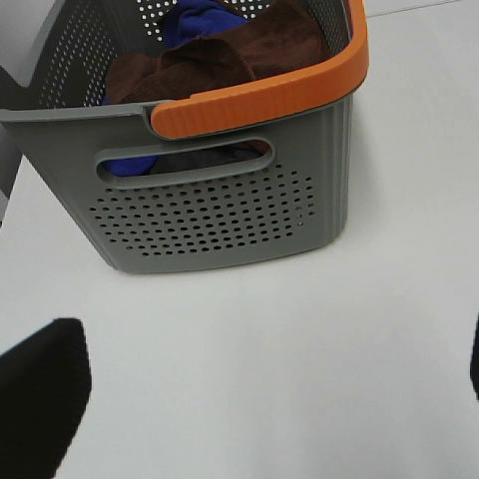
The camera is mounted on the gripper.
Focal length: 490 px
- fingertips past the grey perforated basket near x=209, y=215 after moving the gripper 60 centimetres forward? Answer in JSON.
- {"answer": true}
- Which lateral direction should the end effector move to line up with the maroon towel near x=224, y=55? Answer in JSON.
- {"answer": "left"}
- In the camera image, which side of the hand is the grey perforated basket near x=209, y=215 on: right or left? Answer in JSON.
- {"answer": "left"}
